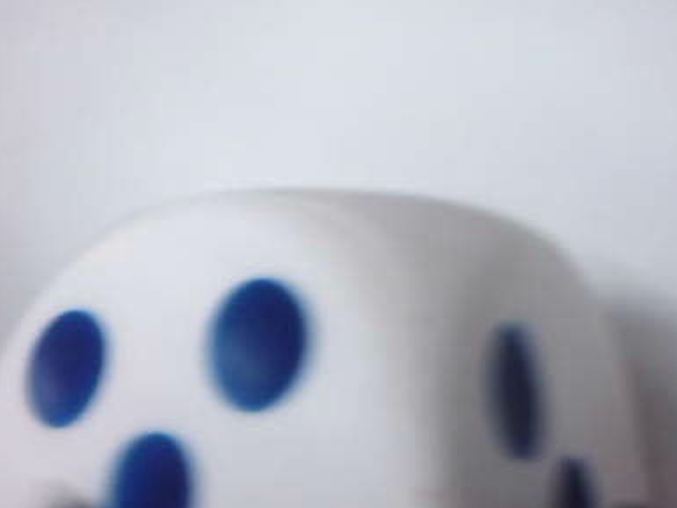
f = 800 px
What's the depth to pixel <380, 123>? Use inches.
8.2 inches
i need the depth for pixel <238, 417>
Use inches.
3.8 inches
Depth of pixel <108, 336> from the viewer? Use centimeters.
11.3 centimeters
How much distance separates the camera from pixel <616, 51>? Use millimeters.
178 millimeters
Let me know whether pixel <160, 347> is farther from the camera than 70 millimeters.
yes
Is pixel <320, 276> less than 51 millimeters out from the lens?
no
